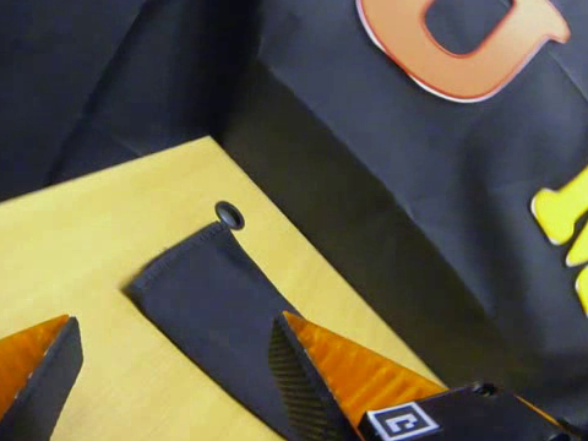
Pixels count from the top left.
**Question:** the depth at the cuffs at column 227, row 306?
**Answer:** I'd estimate 425 mm.

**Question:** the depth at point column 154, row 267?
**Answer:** I'd estimate 373 mm.

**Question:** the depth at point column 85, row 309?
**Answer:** I'd estimate 303 mm.

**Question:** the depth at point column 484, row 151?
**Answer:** I'd estimate 519 mm.

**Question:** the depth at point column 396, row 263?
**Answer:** I'd estimate 644 mm.

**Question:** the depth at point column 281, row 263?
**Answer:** I'd estimate 583 mm.

